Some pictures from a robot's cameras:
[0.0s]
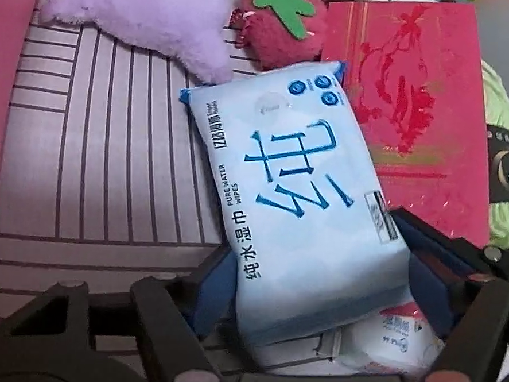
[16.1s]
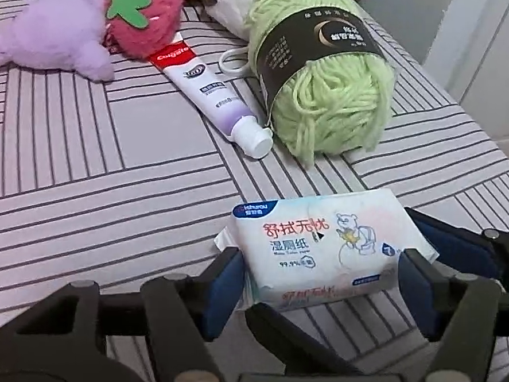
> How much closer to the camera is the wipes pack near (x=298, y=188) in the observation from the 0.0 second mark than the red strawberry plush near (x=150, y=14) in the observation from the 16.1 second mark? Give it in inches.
4.2 inches
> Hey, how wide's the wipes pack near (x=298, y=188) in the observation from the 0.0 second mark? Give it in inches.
~2.4 inches
